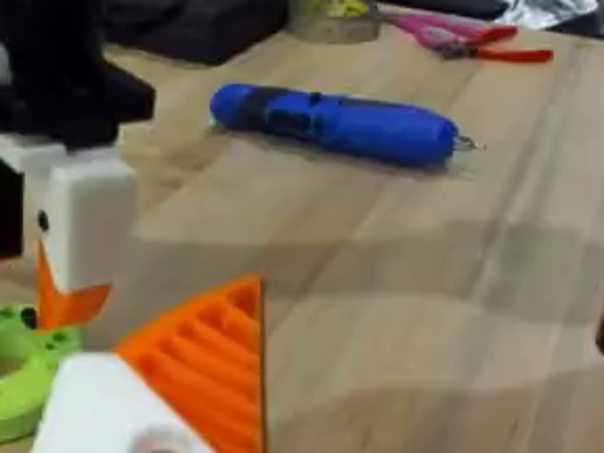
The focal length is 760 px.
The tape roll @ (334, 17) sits 866 millimetres from the camera.
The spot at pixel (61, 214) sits 313 millimetres from the camera.
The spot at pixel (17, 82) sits 300 millimetres from the camera.
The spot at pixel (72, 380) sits 149 millimetres from the camera.
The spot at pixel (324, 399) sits 395 millimetres from the camera.
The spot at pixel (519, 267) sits 511 millimetres from the camera.
